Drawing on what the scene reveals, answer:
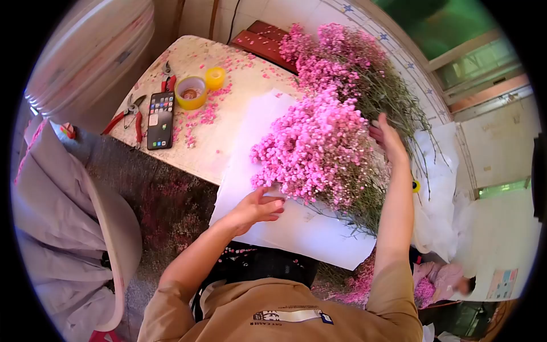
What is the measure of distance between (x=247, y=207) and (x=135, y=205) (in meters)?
0.924

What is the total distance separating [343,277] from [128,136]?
152.0cm

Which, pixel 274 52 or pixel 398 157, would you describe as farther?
pixel 274 52

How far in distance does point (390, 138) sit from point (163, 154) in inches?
22.98

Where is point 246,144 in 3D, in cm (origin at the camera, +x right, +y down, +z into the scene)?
(-9.1, -9.2, 46.8)

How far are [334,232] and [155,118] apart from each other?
0.621 m

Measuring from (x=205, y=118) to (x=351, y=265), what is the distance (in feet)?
2.415

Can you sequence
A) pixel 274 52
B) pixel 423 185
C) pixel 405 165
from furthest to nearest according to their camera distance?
pixel 423 185
pixel 274 52
pixel 405 165

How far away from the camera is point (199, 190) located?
911 millimetres

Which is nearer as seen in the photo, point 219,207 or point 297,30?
point 219,207

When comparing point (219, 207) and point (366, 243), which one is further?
point (366, 243)

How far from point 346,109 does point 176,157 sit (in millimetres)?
429

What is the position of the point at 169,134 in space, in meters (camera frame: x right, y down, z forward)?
(-0.286, -0.113, 0.383)

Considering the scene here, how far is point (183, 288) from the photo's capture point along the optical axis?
0.267m

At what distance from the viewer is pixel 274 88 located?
539 mm

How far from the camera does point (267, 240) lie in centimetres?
49.6

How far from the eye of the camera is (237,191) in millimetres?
433

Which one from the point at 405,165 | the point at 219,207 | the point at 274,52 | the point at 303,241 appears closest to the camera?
the point at 405,165

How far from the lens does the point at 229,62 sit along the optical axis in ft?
1.620

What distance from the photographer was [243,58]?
514 mm

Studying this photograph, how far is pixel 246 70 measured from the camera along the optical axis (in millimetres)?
510

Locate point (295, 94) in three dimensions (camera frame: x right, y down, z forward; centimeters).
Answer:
(5.7, -29.0, 56.3)

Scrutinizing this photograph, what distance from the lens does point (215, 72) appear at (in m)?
0.426
